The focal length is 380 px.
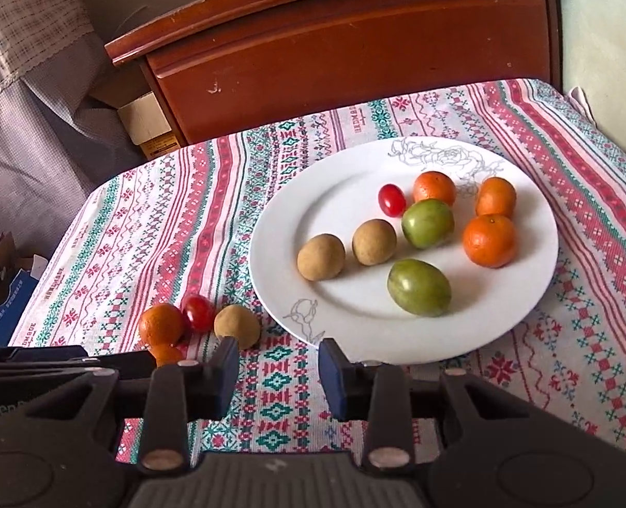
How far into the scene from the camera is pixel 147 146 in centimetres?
58.0

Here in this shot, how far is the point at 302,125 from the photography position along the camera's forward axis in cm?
37.8

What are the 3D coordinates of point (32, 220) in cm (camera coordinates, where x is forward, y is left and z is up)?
(53.2, 47.6, 5.9)

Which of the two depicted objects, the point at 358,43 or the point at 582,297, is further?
the point at 358,43

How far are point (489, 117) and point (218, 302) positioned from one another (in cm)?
30.2

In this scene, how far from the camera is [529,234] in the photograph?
0.701 feet

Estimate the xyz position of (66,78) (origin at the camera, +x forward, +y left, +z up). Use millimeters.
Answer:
(467, 378, 279)

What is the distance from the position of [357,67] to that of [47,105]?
1.479 ft

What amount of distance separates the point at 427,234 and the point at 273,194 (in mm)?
145

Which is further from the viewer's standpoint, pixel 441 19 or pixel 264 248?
pixel 441 19

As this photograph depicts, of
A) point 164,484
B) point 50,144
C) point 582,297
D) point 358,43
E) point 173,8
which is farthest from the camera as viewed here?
point 173,8

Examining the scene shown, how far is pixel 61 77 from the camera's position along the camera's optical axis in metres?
0.459

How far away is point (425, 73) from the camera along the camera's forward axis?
0.357 metres

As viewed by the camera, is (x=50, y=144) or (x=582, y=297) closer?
(x=582, y=297)

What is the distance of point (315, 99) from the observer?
0.386m

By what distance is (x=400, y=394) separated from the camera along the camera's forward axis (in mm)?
82

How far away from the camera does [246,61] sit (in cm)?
35.8

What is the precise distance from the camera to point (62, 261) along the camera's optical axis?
1.144 ft

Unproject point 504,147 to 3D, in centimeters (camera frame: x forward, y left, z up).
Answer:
(29.7, -16.8, 9.2)

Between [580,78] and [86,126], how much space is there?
66.3 centimetres

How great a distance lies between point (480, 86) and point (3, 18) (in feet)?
2.118

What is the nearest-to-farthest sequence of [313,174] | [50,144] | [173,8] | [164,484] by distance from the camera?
[164,484] → [313,174] → [50,144] → [173,8]
